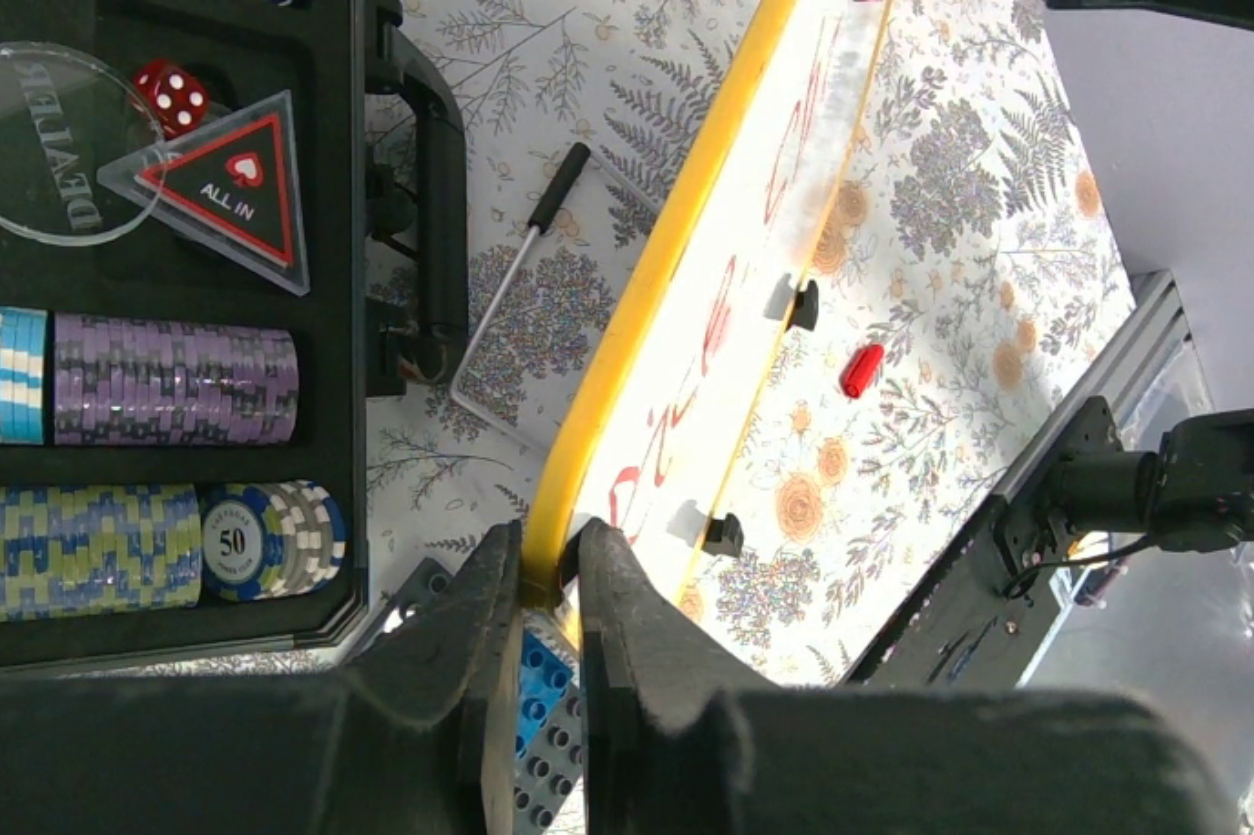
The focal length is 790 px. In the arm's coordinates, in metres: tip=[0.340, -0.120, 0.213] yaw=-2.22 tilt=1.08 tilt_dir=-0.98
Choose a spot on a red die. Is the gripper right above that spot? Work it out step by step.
Red die: pixel (172, 90)
Going straight down, the gripper lands at: (349, 538)
Offset right in the picture ≈ -0.064 m
Offset up in the picture ≈ 0.144 m
Picture right, in the arm's axes = (cos(yaw), sin(yaw)) = (cos(-2.22), sin(-2.22)) = (-0.605, -0.797)
Picture up, in the arm's axes = (-sin(yaw), cos(yaw)) = (0.797, -0.605)
Move = offset right × picture right + offset up × picture up = -0.064 × (-0.605, -0.797) + 0.144 × (0.797, -0.605) = (0.153, -0.036) m
New position = tip + move = (0.340, -0.120) + (0.153, -0.036) = (0.493, -0.156) m
Length of the move = √(0.153² + (-0.036)²) = 0.157 m
Lined up (within 0.02 m)? 0.157 ≥ 0.02, so no
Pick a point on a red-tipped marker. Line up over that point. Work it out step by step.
Red-tipped marker: pixel (864, 365)
Going straight down, the gripper lands at: (349, 538)
Offset right in the picture ≈ 0.343 m
Offset up in the picture ≈ 0.111 m
Picture right, in the arm's axes = (cos(yaw), sin(yaw)) = (cos(-2.22), sin(-2.22)) = (-0.605, -0.797)
Picture up, in the arm's axes = (-sin(yaw), cos(yaw)) = (0.797, -0.605)
Move = offset right × picture right + offset up × picture up = 0.343 × (-0.605, -0.797) + 0.111 × (0.797, -0.605) = (-0.119, -0.341) m
New position = tip + move = (0.340, -0.120) + (-0.119, -0.341) = (0.221, -0.461) m
Length of the move = √((-0.119)² + (-0.341)²) = 0.361 m
Lined up already (within 0.02 m)? 0.361 ≥ 0.02, so no
